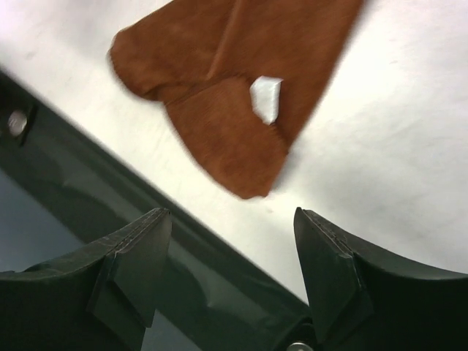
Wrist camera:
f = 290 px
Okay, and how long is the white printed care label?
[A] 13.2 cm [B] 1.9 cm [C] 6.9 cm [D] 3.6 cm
D
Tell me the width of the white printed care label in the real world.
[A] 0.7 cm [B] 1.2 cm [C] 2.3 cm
C
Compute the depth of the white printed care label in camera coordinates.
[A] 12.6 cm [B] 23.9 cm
B
